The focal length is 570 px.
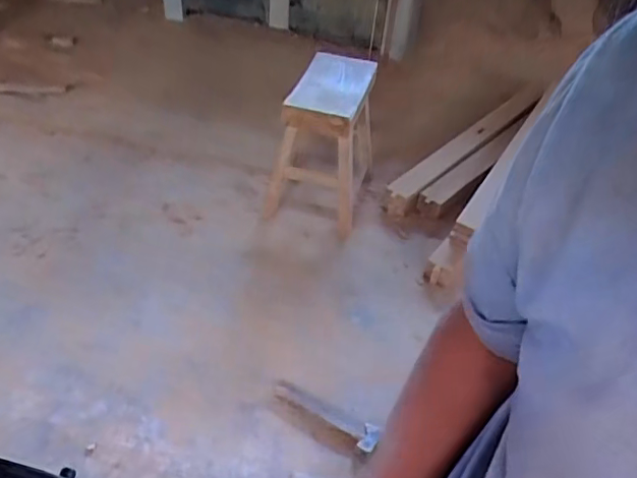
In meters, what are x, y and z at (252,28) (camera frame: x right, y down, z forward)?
(-0.261, -0.836, 2.281)

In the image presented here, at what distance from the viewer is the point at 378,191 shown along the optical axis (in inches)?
77.91

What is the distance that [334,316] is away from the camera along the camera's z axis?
69.33 inches

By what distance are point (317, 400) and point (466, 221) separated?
2.221 ft

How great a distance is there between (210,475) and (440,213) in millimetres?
1056

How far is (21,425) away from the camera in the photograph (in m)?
1.350

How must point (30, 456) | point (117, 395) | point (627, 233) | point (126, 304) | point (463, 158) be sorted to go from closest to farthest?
point (627, 233)
point (30, 456)
point (117, 395)
point (126, 304)
point (463, 158)

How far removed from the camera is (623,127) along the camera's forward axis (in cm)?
22.6

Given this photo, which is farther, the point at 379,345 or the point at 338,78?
the point at 379,345

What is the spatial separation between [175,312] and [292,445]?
542mm

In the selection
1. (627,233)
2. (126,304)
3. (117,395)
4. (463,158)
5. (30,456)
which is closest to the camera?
(627,233)

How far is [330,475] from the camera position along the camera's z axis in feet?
4.747

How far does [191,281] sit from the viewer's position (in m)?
1.777

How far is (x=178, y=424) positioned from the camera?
4.878ft

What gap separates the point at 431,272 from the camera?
5.779 ft

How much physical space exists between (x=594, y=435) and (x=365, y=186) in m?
1.725

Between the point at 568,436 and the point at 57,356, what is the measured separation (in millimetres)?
1599

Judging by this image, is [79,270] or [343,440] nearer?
[343,440]

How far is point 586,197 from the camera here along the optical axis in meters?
0.234

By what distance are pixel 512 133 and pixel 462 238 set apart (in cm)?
57.9

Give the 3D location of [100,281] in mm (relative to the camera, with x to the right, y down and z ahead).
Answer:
(-678, 131, 1780)

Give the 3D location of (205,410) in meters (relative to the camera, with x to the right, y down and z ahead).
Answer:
(-0.299, 0.452, 1.510)

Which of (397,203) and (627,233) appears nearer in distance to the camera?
(627,233)
